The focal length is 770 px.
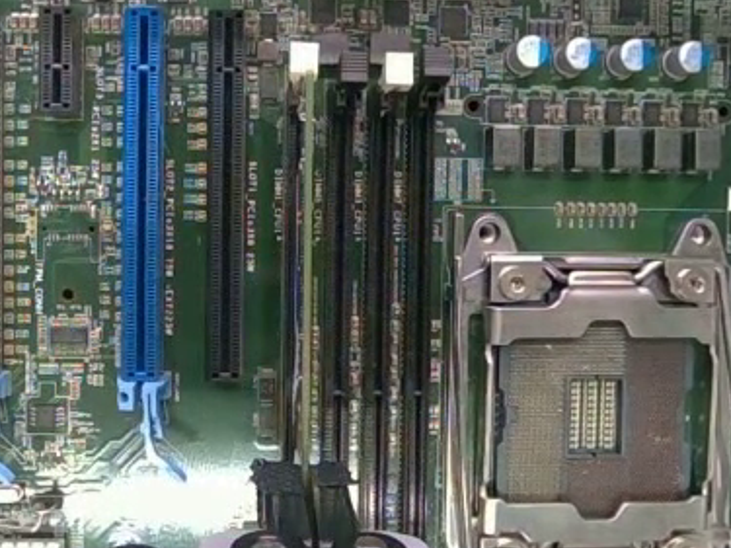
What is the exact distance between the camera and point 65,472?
189 millimetres

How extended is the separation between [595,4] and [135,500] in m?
0.174

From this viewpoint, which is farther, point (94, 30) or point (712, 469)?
point (712, 469)

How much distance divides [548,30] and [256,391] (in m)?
0.119

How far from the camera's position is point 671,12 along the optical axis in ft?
0.678

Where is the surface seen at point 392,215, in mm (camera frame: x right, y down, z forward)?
(6, -15, 197)

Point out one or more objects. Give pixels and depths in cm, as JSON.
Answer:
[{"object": "CPU socket", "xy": [601, 394], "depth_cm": 20.7}, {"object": "ram", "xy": [308, 258], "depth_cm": 18.8}]

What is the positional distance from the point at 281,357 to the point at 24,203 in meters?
0.076

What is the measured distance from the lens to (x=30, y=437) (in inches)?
7.36

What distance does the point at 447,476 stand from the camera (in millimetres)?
203

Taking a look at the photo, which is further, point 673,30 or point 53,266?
point 673,30

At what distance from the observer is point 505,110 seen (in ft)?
0.659

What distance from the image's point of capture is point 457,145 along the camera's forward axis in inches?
7.86

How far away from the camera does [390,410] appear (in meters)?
0.200

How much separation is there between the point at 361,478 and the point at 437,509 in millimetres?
22

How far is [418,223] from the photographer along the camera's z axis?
198mm

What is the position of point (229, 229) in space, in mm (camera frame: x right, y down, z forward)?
(-34, -11, 190)

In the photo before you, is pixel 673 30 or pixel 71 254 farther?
pixel 673 30
